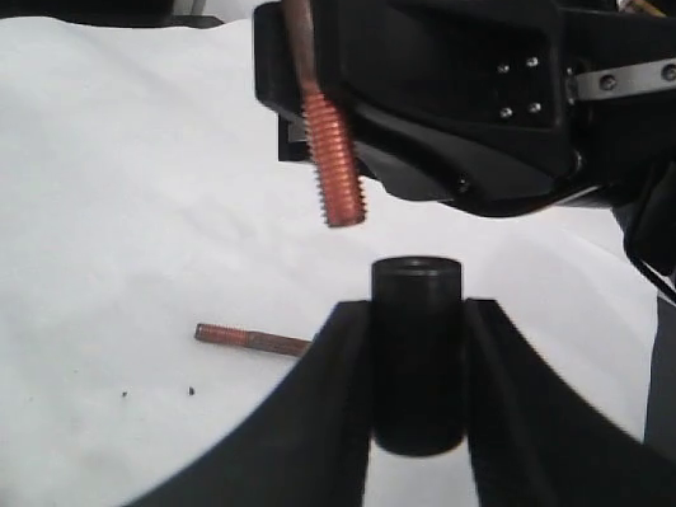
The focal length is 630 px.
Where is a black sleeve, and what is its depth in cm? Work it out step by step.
Position in the image: (417, 290)
Edge pixels: (415, 256), (420, 456)
Span in the image = √((420 - 415)² + (456 - 256)²) = 200 px
Physical span ≈ 3.3 cm
Depth = focal length · physical span / span in the image = 630 · 3.3 / 200 = 10.4 cm
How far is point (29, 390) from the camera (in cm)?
27.1
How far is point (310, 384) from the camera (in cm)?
8.6
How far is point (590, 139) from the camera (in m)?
0.159
